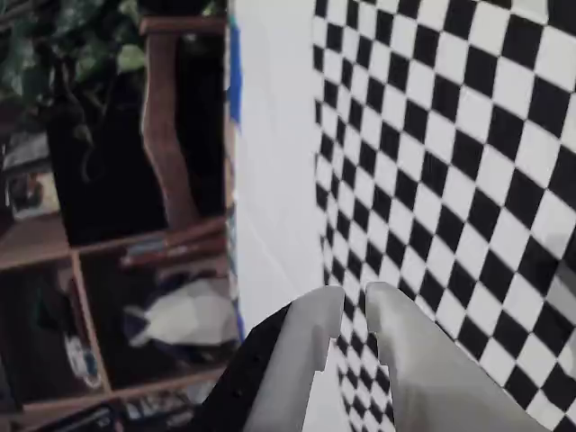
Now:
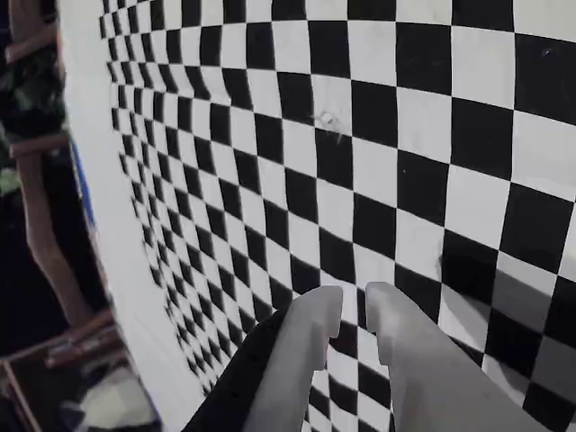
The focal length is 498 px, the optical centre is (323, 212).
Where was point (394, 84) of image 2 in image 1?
out of view
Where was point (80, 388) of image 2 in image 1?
[152, 294]
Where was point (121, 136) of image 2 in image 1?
[327, 25]
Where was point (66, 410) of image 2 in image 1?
[128, 316]
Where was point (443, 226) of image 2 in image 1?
out of view
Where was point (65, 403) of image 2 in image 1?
[128, 308]
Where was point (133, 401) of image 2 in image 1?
[207, 319]
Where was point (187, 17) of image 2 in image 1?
out of view
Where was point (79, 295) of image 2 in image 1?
[188, 197]
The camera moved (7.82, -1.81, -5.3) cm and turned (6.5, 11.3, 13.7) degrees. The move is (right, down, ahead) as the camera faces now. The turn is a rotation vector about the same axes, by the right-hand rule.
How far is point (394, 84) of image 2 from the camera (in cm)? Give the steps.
Match in image 1: out of view, so can't triangulate
Depth ≈ 14.5 cm
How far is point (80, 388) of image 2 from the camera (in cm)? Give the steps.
Match in image 1: (152, 294)
Lens distortion: too large to triangulate
Depth ≈ 116.1 cm
